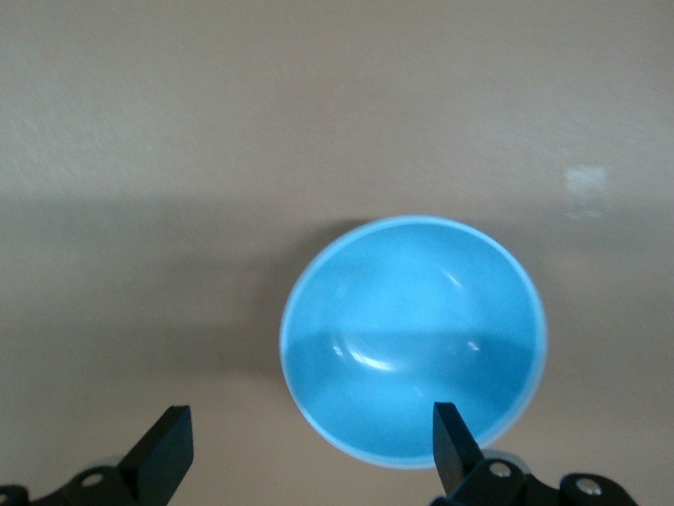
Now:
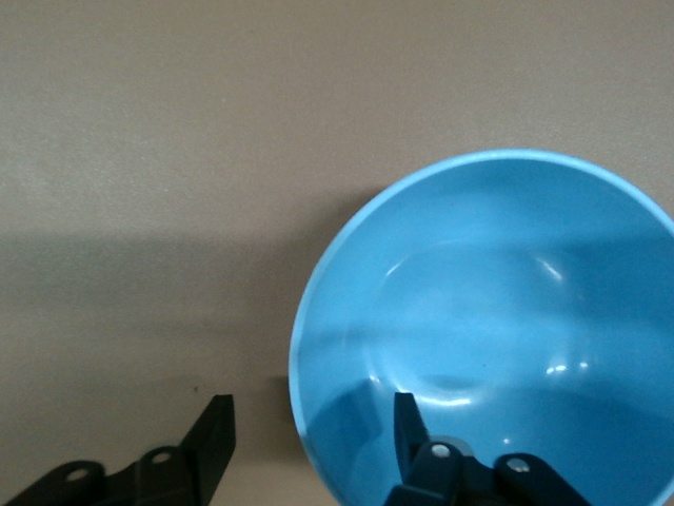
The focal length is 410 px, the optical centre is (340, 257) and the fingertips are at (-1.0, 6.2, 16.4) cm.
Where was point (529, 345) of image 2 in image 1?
[440, 324]
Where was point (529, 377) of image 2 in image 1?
[439, 346]
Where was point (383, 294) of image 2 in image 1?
[346, 291]
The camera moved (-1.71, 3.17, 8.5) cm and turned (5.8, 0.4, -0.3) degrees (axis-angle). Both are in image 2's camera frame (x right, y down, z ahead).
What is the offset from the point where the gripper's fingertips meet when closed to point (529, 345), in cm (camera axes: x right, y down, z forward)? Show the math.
In image 1: (440, 324)
Lens distortion: small
With the camera's turn undone = (440, 324) rotated by (-5.8, -0.4, 0.3) degrees = (439, 368)
Shift in x = 439 - 529 = -90 px
Pixels from centre = 439 - 340 = 99 px
Depth = (focal length · move right - pixels from centre · move ahead) / shift = (410 · (-1.71) - 99 · 8.5) / (-90) = (-701.1 - 841.5) / (-90) = -1542.6 / (-90) = 17.1 cm
Right of the camera = (x - centre x) · depth / focal length = (529 - 340) · 17.1 / 410 = 7.9 cm
Down from the camera = (y - centre y) · depth / focal length = (345 - 257) · 17.1 / 410 = 3.7 cm
Offset = (right, down, depth) - fingertips = (7.9, 3.7, 17.1) - (-1.0, 6.2, 16.4) = (8.9, -2.5, 0.7) cm
Is that point where the fingertips would close? no
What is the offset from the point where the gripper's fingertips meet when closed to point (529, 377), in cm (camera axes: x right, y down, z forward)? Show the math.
In image 1: (439, 346)
Lens distortion: small
With the camera's turn undone = (439, 346) rotated by (-5.8, -0.4, 0.3) degrees = (438, 391)
Shift in x = 438 - 529 = -91 px
Pixels from centre = 438 - 340 = 98 px
Depth = (focal length · move right - pixels from centre · move ahead) / shift = (410 · (-1.71) - 98 · 8.5) / (-91) = (-701.1 - 833) / (-91) = -1534.1 / (-91) = 16.9 cm
Right of the camera = (x - centre x) · depth / focal length = (529 - 340) · 16.9 / 410 = 7.8 cm
Down from the camera = (y - centre y) · depth / focal length = (377 - 257) · 16.9 / 410 = 4.9 cm
Offset = (right, down, depth) - fingertips = (7.8, 4.9, 16.9) - (-1.0, 6.2, 16.4) = (8.8, -1.3, 0.5) cm
Is that point where the fingertips would close? no
